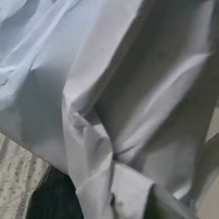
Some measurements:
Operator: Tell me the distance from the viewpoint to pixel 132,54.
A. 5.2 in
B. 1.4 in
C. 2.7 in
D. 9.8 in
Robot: C
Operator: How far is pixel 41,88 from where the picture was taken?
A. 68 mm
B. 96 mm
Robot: A
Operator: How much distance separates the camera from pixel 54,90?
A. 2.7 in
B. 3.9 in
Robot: A
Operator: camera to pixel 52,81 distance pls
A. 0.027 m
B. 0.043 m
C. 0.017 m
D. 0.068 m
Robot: D
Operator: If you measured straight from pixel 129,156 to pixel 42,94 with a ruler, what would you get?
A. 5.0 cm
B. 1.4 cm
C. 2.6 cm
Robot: C
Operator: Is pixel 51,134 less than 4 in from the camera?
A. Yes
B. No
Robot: A
